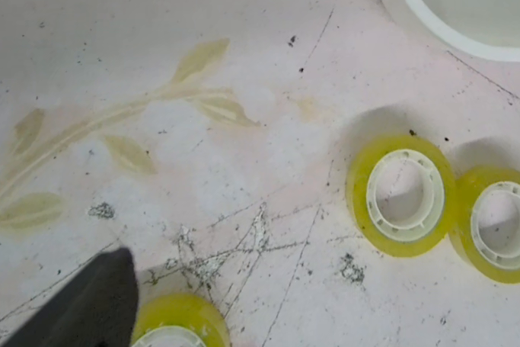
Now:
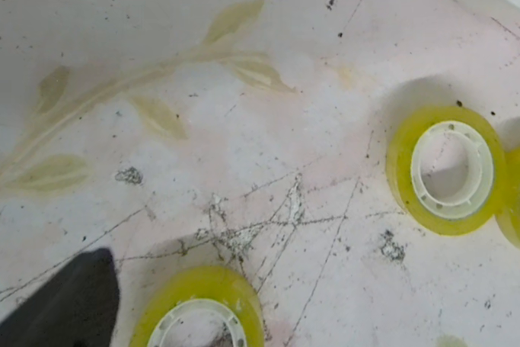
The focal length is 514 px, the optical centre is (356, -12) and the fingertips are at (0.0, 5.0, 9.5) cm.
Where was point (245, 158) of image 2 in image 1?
[212, 190]
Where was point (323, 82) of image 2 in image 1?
[286, 115]
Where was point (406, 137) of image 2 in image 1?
[363, 165]
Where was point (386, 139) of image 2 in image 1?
[345, 167]
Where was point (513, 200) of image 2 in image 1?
[464, 221]
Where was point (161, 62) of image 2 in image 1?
[131, 101]
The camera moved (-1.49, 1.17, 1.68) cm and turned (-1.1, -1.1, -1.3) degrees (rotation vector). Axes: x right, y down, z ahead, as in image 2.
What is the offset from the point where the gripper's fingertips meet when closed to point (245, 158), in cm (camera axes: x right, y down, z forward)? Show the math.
Match in image 1: (212, 190)
Lens distortion: small
Corrected for the turn = (212, 190) rotated by (1.1, 1.1, 1.3) degrees = (219, 175)
Disparity in x = 219 − 245 = -26 px
Pixels from centre = 219 − 356 = -137 px
Depth = (focal length × move right − pixels from centre × move ahead) / disparity = (514 × (-1.49) − (-137) × 1.68) / (-26) = (-765.86 − (-230.16)) / (-26) = -535.7 / (-26) = 20.6 cm
Right of the camera ≈ -4.4 cm
Down from the camera ≈ 6.3 cm
Offset = (right, down, depth) − fingertips = (-4.4, 6.3, 20.6) − (0.0, 5.0, 9.5) = (-4.4, 1.3, 11.1) cm
Between the fingers? no
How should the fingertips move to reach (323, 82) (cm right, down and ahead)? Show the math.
Match in image 1: (286, 115)
Lens distortion: small
Corrected for the turn = (286, 115) rotated by (1.1, 1.1, 1.3) degrees = (294, 103)
Disparity in x = 294 − 323 = -29 px
Pixels from centre = 294 − 356 = -62 px
Depth = (focal length × move right − pixels from centre × move ahead) / disparity = (514 × (-1.49) − (-62) × 1.68) / (-29) = (-765.86 − (-104.16)) / (-29) = -661.7 / (-29) = 22.8 cm
Right of the camera ≈ -1.4 cm
Down from the camera ≈ 3.9 cm
Offset = (right, down, depth) − fingertips = (-1.4, 3.9, 22.8) − (0.0, 5.0, 9.5) = (-1.4, -1.1, 13.3) cm
Between the fingers? no
